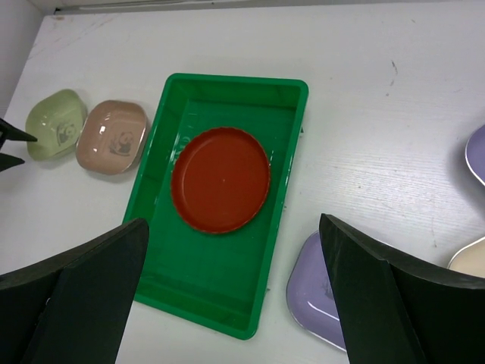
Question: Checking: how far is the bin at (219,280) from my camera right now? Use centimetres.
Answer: Estimated at 46.2 centimetres.

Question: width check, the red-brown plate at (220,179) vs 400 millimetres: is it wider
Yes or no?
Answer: No.

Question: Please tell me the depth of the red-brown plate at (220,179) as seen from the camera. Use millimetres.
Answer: Close to 496 millimetres.

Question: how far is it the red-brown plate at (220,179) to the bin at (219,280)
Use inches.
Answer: It comes to 6.3 inches.

